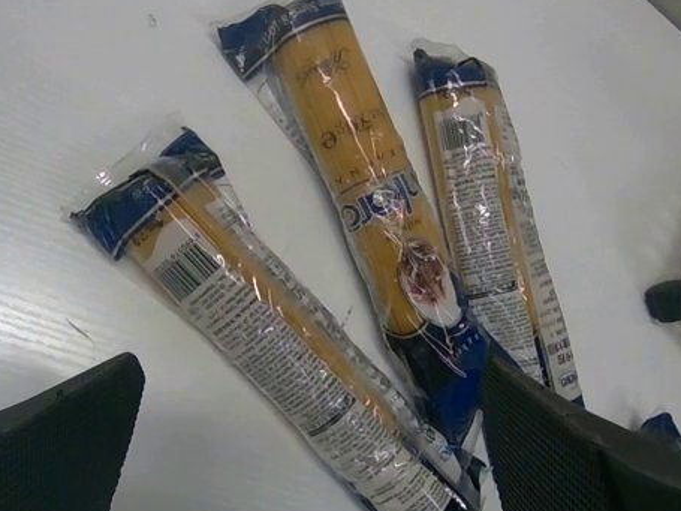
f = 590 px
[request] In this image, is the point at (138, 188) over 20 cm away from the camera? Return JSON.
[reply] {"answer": true}
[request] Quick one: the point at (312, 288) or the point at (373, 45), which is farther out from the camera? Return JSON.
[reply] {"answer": "point at (373, 45)"}
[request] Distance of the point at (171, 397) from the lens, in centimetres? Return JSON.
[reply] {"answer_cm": 29.2}
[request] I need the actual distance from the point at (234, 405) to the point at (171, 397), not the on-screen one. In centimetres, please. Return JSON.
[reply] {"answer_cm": 3.4}
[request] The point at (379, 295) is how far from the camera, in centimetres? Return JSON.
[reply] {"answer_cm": 34.0}
